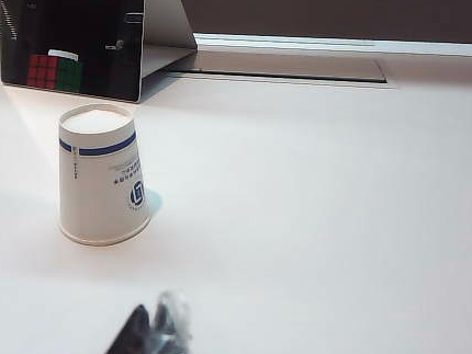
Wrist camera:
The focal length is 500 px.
Seen through the back of a slide of this image, which side holds the cup, left or right?
Answer:
right
If this photo were rotated 180 degrees, would the cup end up left of centre?
Answer:
no
